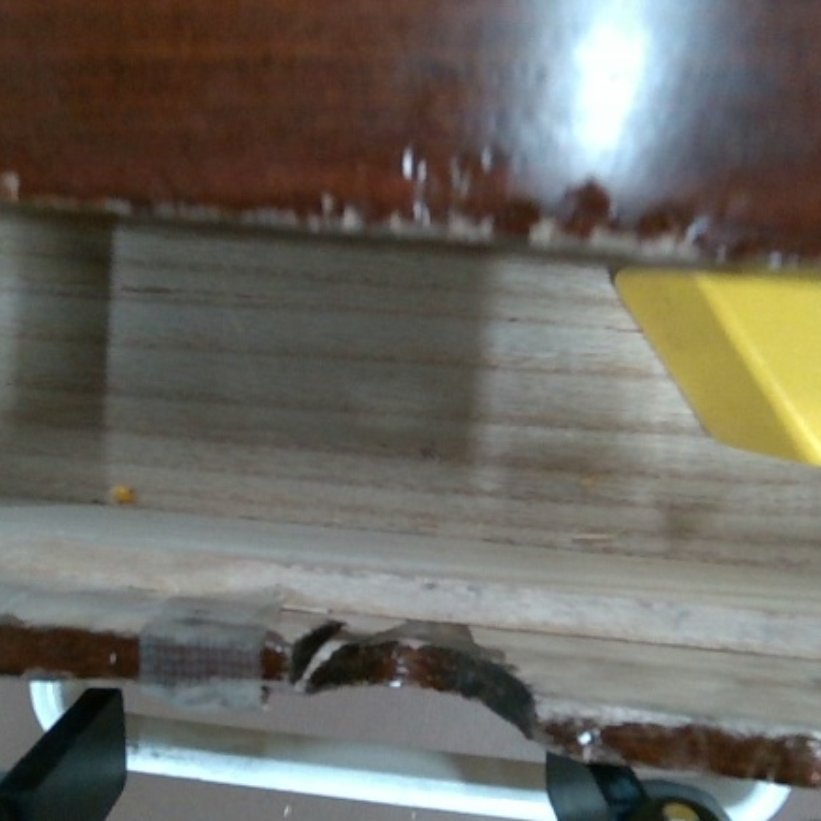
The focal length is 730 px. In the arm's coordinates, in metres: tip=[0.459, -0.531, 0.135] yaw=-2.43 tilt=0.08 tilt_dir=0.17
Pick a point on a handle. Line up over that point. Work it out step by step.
Handle: at (341, 775)
Spot straight below the gripper: (338, 730)
Offset right in the image ≈ 0.001 m
Offset up in the image ≈ -0.006 m
Image right, in the arm's axes = (cos(yaw), sin(yaw)) = (cos(-2.43), sin(-2.43)) = (-0.757, -0.653)
Image up, in the arm's axes = (-sin(yaw), cos(yaw)) = (0.653, -0.757)
Move = offset right × image right + offset up × image up = 0.001 × (-0.757, -0.653) + (-0.006) × (0.653, -0.757) = (-0.005, 0.004) m
Goal = tip + move = (0.459, -0.531) + (-0.005, 0.004) = (0.454, -0.527) m
Length of the move = √((-0.005)² + 0.004²) = 0.006 m
Lined up already (within 0.02 m)? 0.006 < 0.02, so yes
